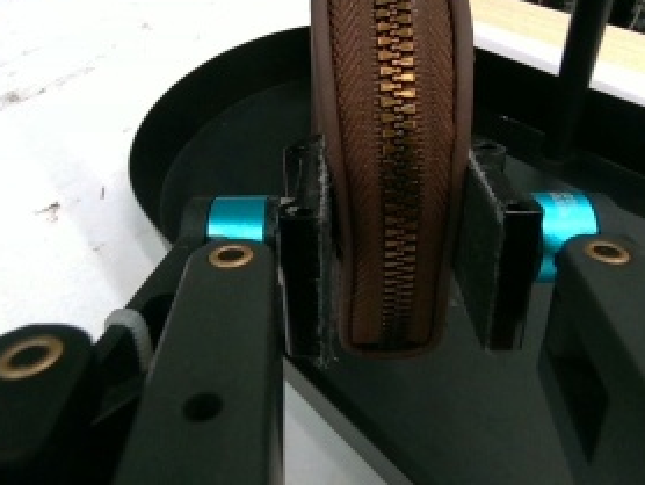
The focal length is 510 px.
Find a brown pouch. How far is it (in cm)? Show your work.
Position in the image: (393, 33)
Opposite edges: (325, 142), (467, 142)
Size in pixels = 467 - 325 = 142 px
Actual size ~ 2.6 cm
Distance = focal length * actual size / size in pixels = 510 * 2.6 / 142 = 9.3 cm
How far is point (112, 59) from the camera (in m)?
0.322
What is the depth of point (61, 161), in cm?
25.2
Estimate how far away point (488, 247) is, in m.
0.088
